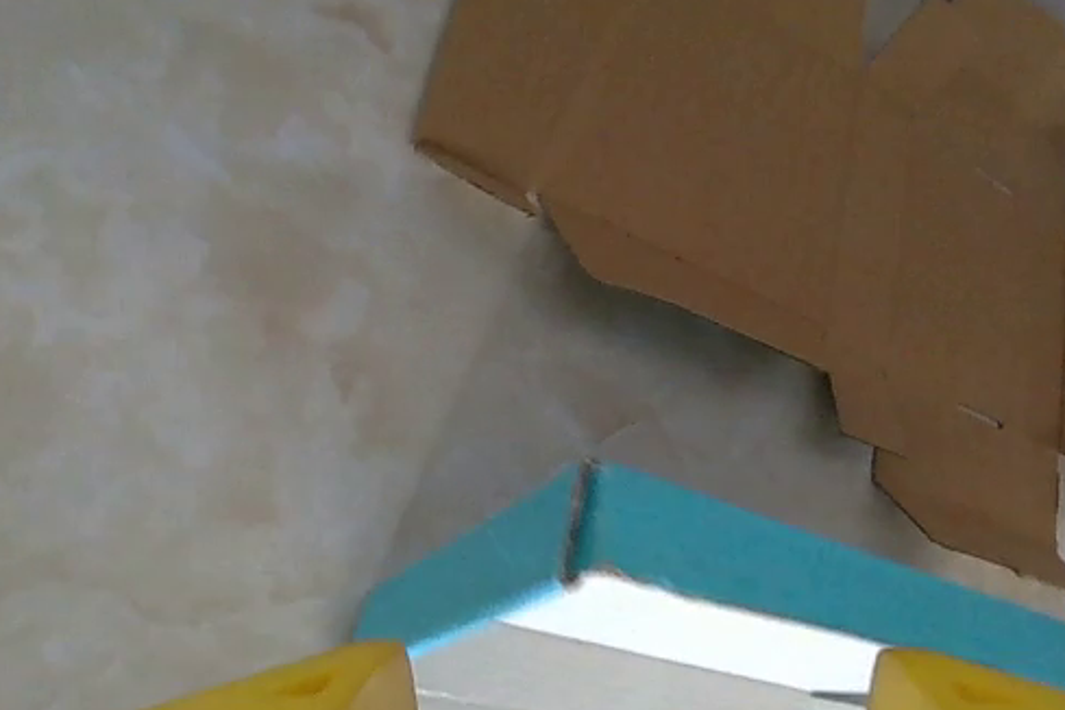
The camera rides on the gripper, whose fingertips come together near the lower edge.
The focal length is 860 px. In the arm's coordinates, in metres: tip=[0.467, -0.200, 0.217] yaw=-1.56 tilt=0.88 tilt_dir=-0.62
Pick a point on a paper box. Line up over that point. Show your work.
Paper box: at (652, 75)
Going straight down, the gripper lands at: (245, 606)
Gap right in the image: about 0.138 m
Gap up in the image: about 0.218 m
Image right, in the arm's axes = (cos(yaw), sin(yaw)) = (cos(-1.56), sin(-1.56)) = (0.011, -1.000)
Image up, in the arm's axes = (-sin(yaw), cos(yaw)) = (1.000, 0.011)
Move = gap right * image right + gap up * image up = 0.138 * (0.011, -1.000) + 0.218 * (1.000, 0.011) = (0.220, -0.136) m
Goal = tip + move = (0.467, -0.200) + (0.220, -0.136) = (0.687, -0.336) m
Length of the move = sqrt(0.220^2 + (-0.136)^2) = 0.259 m
Lined up before moving (within 0.02 m)? 0.259 >= 0.02, so no
